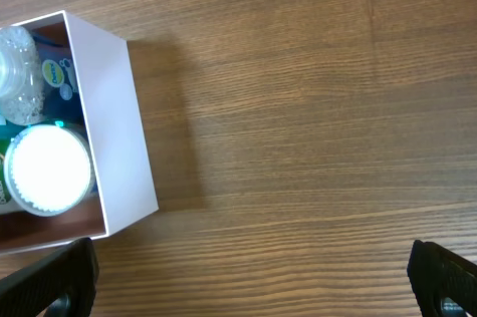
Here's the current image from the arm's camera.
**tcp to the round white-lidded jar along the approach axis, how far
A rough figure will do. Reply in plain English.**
Depth-wise, along the approach, the round white-lidded jar lies in front of the fingers by 173mm.

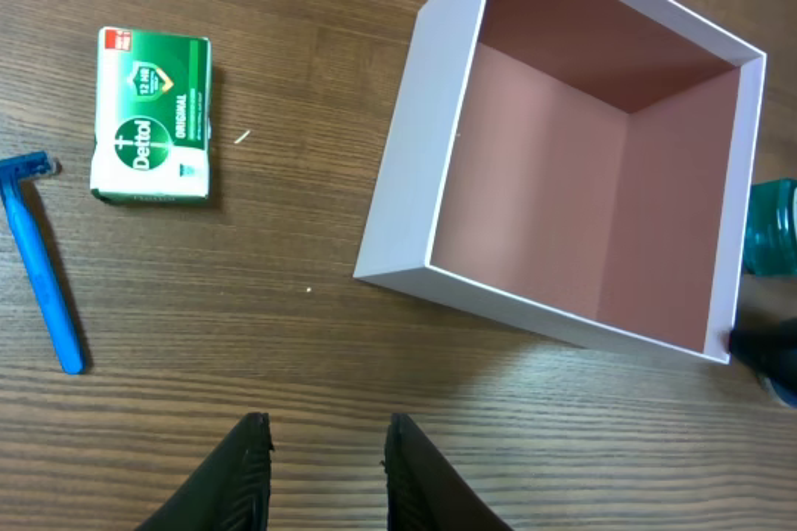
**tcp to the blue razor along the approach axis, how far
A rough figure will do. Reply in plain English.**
Depth-wise, along the approach, the blue razor lies in front of the fingers by 158mm.

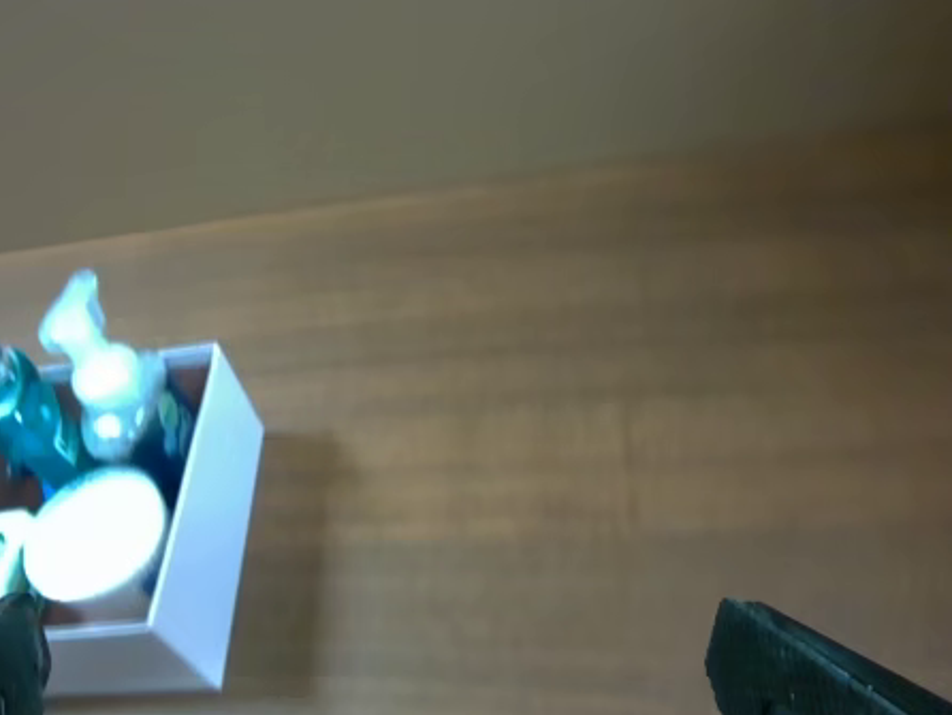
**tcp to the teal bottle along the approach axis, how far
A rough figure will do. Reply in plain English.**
Depth-wise, along the approach, the teal bottle lies in front of the fingers by 274mm.

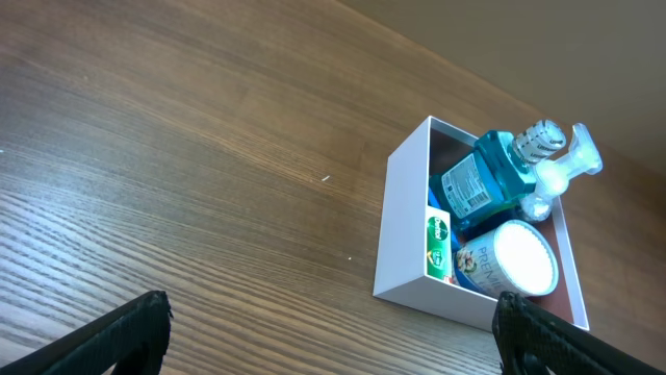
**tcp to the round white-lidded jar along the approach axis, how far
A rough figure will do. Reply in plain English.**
Depth-wise, along the approach, the round white-lidded jar lies in front of the fingers by 203mm.

